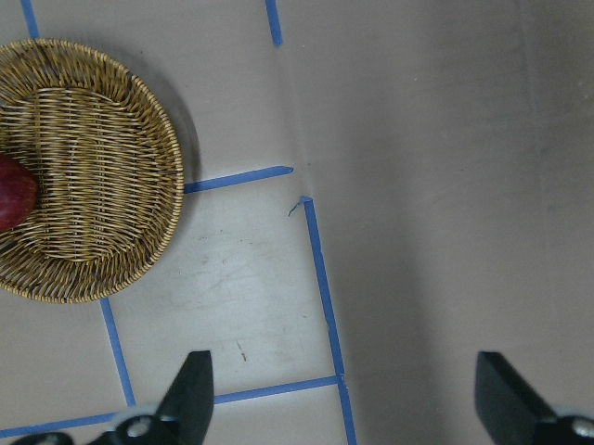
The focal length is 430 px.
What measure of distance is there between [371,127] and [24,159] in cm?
35.7

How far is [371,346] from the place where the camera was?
46.7 cm

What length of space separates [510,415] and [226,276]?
367mm

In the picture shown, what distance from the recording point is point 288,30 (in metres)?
0.42

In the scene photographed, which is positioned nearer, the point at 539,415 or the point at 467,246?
the point at 539,415

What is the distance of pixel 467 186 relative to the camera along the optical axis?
443 millimetres

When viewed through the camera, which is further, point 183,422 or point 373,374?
point 373,374

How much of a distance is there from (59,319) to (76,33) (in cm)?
30.1

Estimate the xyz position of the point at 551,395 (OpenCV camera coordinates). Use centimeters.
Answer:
(27.6, 19.2, 47.1)

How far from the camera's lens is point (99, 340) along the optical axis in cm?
47.2

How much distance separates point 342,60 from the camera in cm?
42.8

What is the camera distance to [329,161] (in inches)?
17.40

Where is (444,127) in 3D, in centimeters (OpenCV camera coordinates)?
(14.5, -9.6, 43.5)

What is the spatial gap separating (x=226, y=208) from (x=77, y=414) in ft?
0.96

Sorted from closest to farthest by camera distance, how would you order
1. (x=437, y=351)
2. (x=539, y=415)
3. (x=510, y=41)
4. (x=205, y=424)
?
(x=539, y=415)
(x=205, y=424)
(x=510, y=41)
(x=437, y=351)

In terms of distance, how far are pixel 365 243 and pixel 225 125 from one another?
0.620 feet

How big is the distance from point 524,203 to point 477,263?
7.8cm

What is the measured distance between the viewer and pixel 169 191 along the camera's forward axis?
1.401 feet

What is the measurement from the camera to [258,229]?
17.81 inches

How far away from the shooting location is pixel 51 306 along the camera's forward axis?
46.7cm

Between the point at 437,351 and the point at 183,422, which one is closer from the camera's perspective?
the point at 183,422

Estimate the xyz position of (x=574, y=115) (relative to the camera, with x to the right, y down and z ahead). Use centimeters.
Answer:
(27.5, -10.7, 43.2)

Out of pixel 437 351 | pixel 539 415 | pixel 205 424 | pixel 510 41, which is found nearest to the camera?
pixel 539 415
